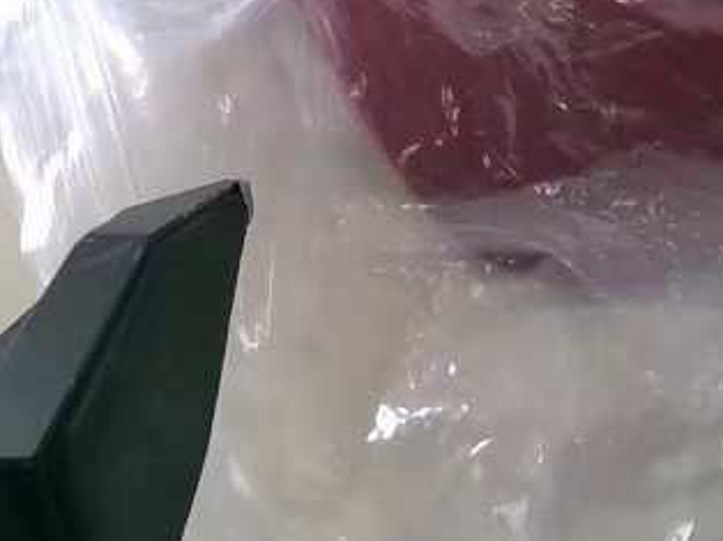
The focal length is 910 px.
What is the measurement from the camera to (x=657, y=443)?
0.16m

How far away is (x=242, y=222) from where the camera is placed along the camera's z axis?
0.334 feet

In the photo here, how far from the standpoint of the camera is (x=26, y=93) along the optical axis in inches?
6.58

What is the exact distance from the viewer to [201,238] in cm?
8.8

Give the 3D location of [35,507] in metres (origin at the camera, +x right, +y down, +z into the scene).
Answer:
(-0.021, 0.016, 0.065)

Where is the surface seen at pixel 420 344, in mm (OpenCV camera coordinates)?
(10, 12, 157)

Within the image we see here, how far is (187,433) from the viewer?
0.08 metres

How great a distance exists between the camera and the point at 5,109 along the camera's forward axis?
0.544 feet

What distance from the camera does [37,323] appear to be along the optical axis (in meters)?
0.07

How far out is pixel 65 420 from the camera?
0.217 ft

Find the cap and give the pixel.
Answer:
[664, 5]
